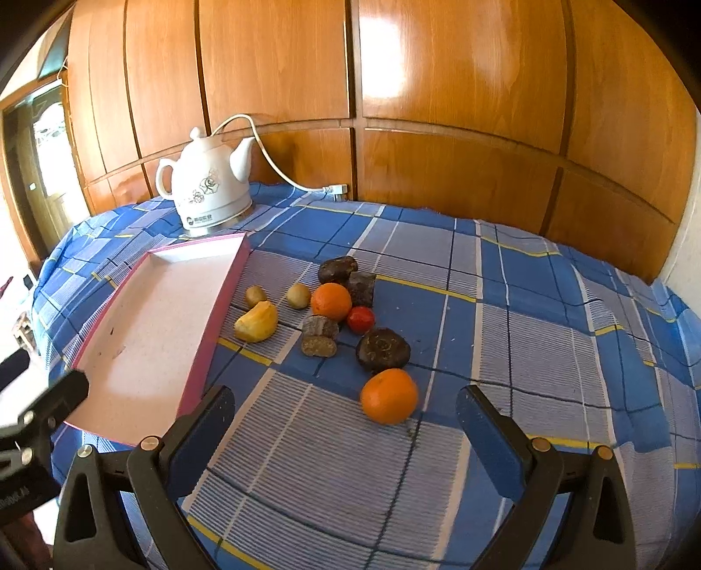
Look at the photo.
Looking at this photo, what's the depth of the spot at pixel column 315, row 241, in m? 0.388m.
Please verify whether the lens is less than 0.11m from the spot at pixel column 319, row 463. No.
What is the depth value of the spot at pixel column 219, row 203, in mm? 416mm.
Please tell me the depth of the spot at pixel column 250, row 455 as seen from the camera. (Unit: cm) 17.1cm.
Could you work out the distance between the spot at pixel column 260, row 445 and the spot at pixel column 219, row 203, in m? 0.406m.
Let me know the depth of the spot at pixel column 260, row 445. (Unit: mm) 177mm.
